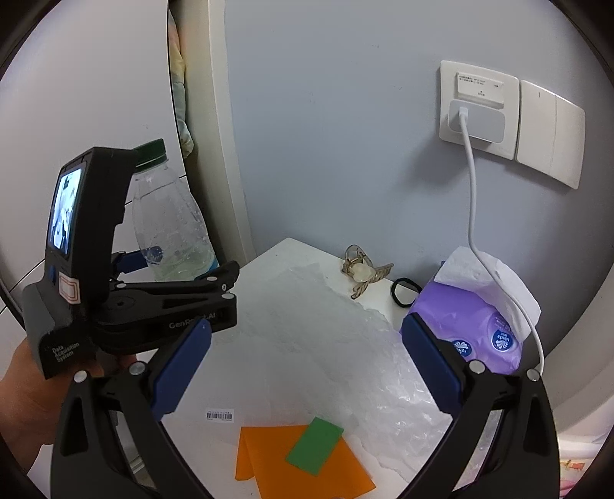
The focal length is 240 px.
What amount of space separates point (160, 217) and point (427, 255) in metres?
0.292

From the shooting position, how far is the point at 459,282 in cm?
18.6

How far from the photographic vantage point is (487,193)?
0.184 m

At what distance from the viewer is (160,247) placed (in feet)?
0.523

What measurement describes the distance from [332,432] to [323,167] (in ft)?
1.003

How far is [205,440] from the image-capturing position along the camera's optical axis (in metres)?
0.154

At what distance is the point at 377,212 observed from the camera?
289 millimetres

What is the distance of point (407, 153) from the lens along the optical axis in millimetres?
225

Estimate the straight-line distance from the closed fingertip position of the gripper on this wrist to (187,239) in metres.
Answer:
0.112

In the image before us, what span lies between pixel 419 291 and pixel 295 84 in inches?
12.80

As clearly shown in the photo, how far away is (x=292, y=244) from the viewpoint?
15.78 inches

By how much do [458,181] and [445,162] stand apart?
0.082 feet

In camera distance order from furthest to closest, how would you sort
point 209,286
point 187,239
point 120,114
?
point 120,114 > point 187,239 > point 209,286

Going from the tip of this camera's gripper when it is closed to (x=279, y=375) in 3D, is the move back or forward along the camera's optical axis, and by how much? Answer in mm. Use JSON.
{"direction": "forward", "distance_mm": 79}

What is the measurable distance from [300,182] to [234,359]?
10.10 inches

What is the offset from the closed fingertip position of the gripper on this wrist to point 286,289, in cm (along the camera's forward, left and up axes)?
(17.1, 1.9, -0.6)

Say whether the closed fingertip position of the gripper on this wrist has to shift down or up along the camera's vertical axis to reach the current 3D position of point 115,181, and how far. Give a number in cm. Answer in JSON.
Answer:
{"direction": "up", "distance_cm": 7.4}

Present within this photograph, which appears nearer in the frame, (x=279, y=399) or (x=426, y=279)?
(x=279, y=399)

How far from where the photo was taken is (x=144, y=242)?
0.505ft

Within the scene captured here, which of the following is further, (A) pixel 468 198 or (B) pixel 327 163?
(B) pixel 327 163

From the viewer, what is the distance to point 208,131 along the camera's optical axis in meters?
0.354

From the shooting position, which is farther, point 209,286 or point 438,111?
point 438,111

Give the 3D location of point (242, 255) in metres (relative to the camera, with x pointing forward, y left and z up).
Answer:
(0.498, 0.125, 0.000)

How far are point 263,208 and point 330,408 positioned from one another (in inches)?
13.51

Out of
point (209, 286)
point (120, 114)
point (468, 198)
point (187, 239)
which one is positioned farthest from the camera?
point (120, 114)

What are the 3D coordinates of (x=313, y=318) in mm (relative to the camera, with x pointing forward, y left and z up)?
(260, -14, -70)

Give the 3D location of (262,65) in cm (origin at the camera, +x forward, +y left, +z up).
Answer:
(26.0, 5.7, 28.0)
